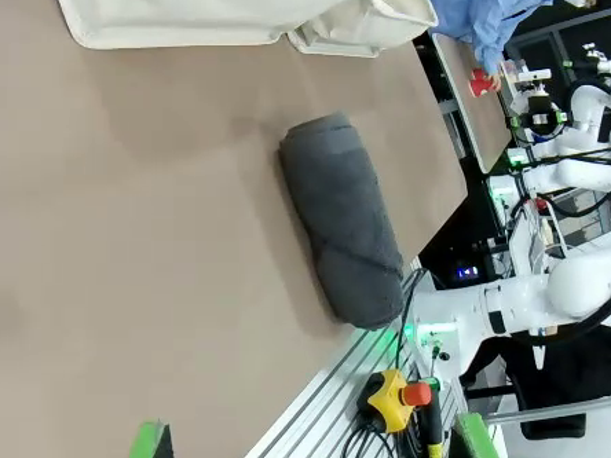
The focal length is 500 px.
Looking at the grey towel, how wide is it? No need to be exact.
Answer: 79 mm.
How long would the grey towel be if I held it up to a ruler? No need to be exact.
Answer: 202 mm.
Tell me the distance from the viewpoint to the desk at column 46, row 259. No need to be exact.
Answer: 261 mm.
